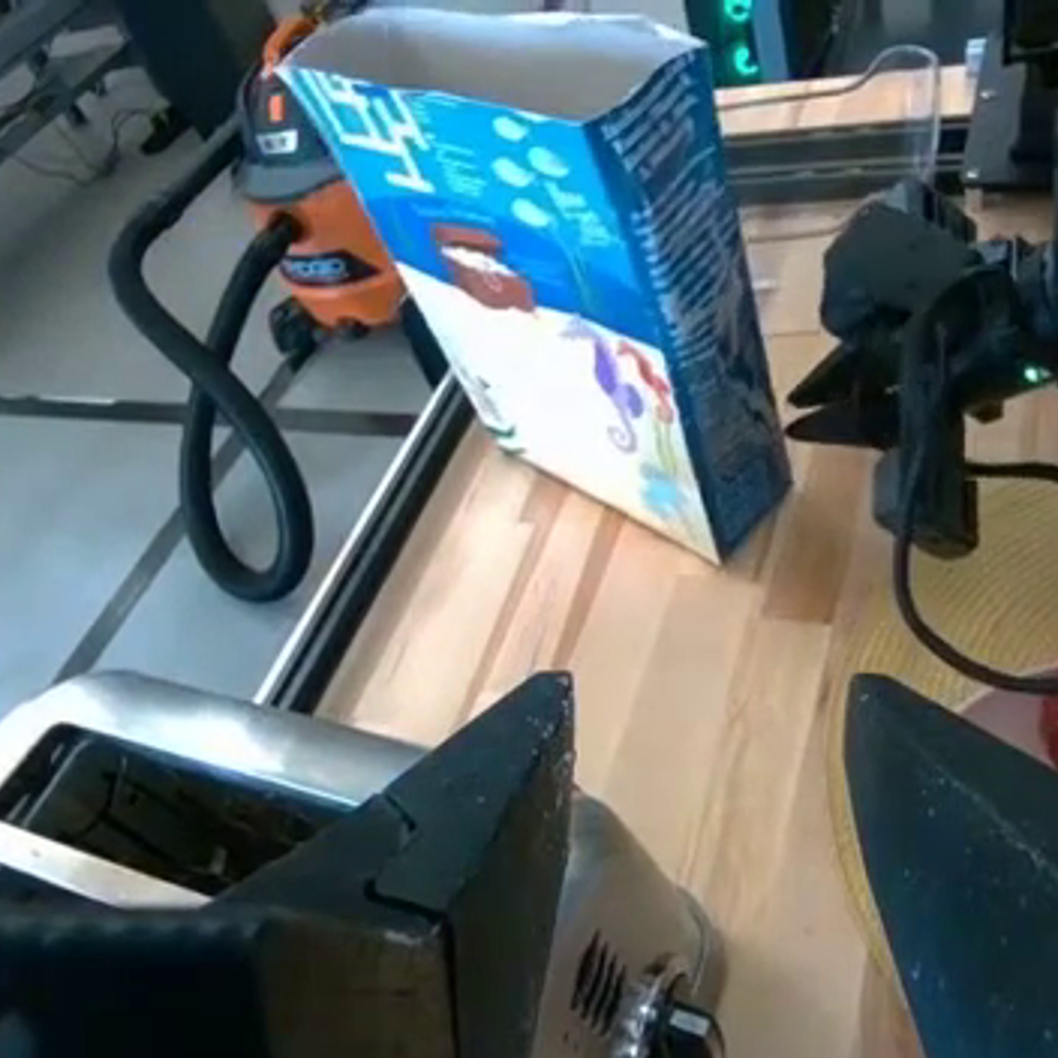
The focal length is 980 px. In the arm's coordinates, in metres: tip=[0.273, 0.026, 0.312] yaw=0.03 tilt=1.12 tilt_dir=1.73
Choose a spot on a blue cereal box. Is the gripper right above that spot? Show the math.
Blue cereal box: pixel (554, 256)
Spot straight below the gripper: below the image
Gap right in the image ~ -0.083 m
Gap up in the image ~ 0.343 m
Image right, in the arm's axes = (cos(yaw), sin(yaw)) = (cos(0.03), sin(0.03)) = (1.000, 0.030)
Image up, in the arm's axes = (-sin(yaw), cos(yaw)) = (-0.030, 1.000)
Move = gap right * image right + gap up * image up = -0.083 * (1.000, 0.030) + 0.343 * (-0.030, 1.000) = (-0.093, 0.341) m
New position = tip + move = (0.273, 0.026) + (-0.093, 0.341) = (0.180, 0.367) m
Distance to move = sqrt((-0.093)**2 + 0.341**2) = 0.353 m
Lined up (within 0.02 m)? 0.353 >= 0.02, so no
